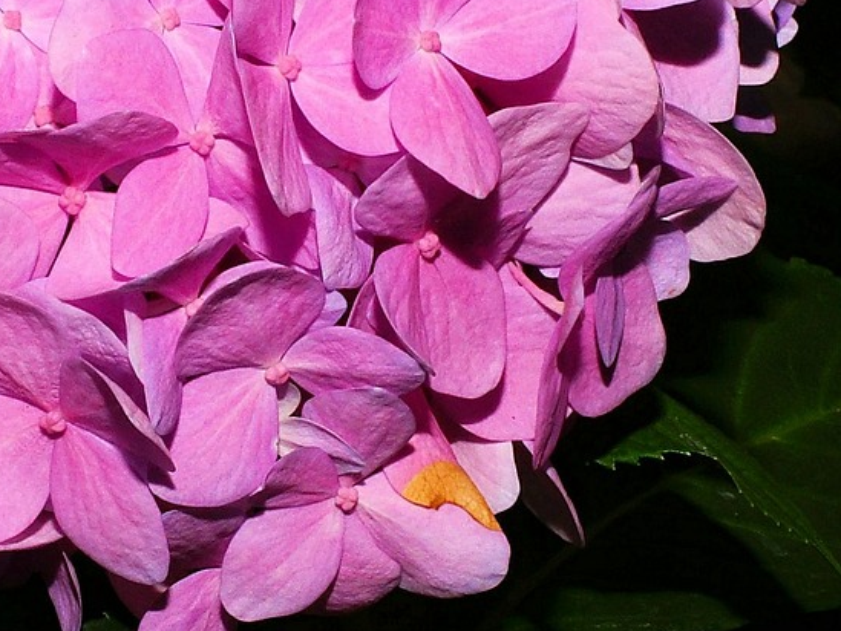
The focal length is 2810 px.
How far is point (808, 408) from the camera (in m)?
0.503
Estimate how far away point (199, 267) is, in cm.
36.5
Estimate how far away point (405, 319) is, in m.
0.371
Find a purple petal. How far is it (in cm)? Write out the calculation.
Location: (446, 314)
Edge pixels: (395, 245), (494, 383)
Span in pixels = sqrt((494 - 395)^2 + (383 - 245)^2) = 170 px
Actual span: about 2.3 cm
Depth = focal length * actual span / span in pixels = 2810 * 2.3 / 170 = 38.0 cm
